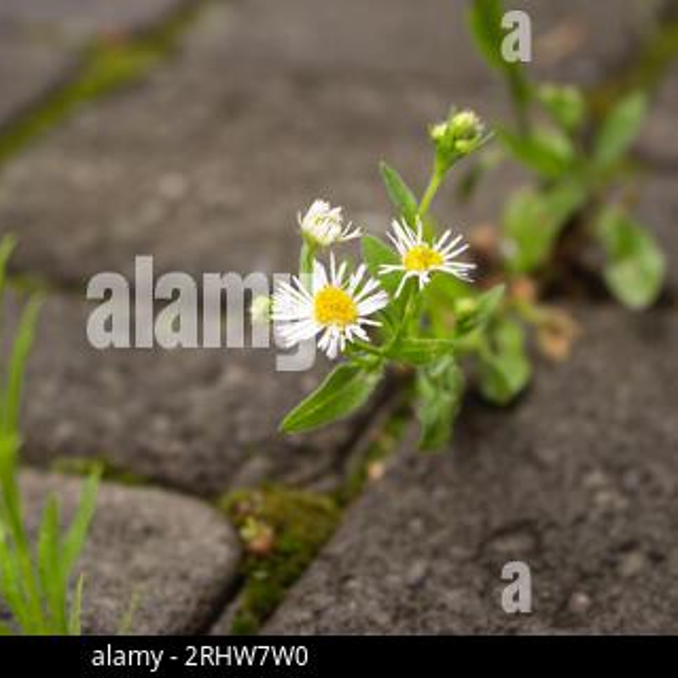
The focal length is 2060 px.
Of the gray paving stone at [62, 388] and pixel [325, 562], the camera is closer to pixel [325, 562].
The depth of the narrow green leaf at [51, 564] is 0.496 m.
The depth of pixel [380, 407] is 0.638 m.
